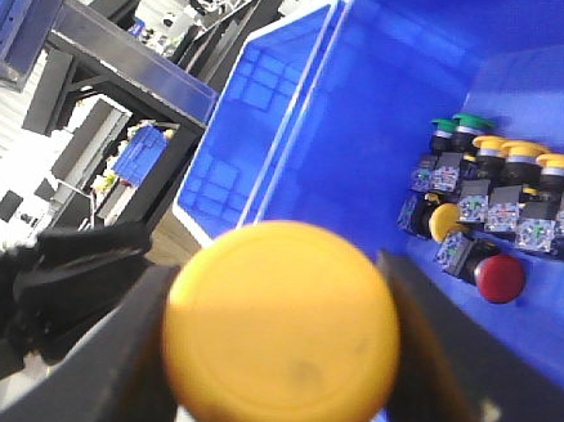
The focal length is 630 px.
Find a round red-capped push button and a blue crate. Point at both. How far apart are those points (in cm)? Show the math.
Round red-capped push button: pixel (498, 274), depth ≈ 48.0 cm
Blue crate: pixel (531, 14), depth ≈ 53.0 cm
Difference across the image ≈ 21.0 cm
Depth difference = 53.0 - 48.0 = 5.0 cm
Total distance = sqrt(difference across the image^2 + depth difference^2) = sqrt(21.0^2 + 5.0^2) = 21.6 cm
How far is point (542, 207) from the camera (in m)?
0.460
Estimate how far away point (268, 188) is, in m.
0.608
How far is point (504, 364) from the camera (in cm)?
7.8
